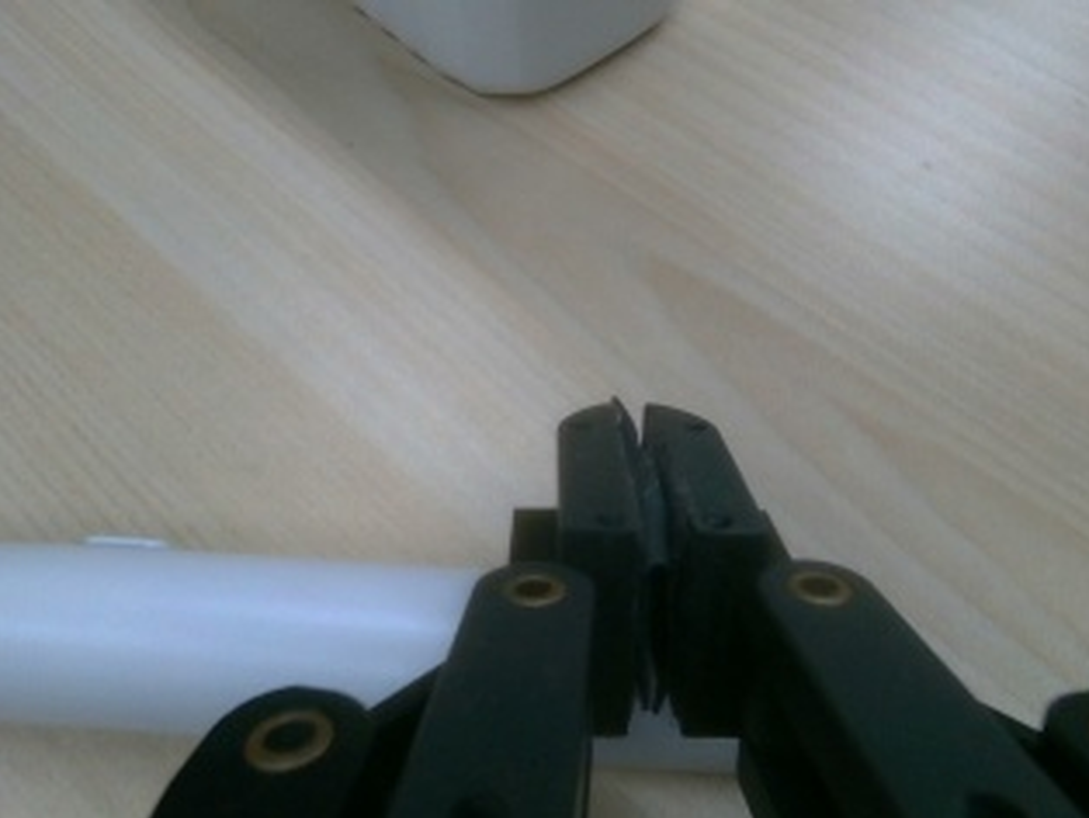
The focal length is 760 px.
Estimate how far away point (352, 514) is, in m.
0.132
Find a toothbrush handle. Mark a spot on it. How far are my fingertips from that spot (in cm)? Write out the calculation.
Where the fingertips would meet: pixel (620, 459), depth ~ 11.2 cm
Toothbrush handle: pixel (140, 632), depth ~ 8.7 cm
Ahead = object depth - fingertip depth = 8.7 - 11.2 = -2.5 cm
Right of the fingertips ~ -5.8 cm
Down from the fingertips ~ 1.9 cm
Distance = sqrt(ahead**2 + right**2 + down**2) = sqrt((-2.5)**2 + (-5.8)**2 + 1.9**2) = 6.6 cm
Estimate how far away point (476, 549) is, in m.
0.130
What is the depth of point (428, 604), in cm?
8.9
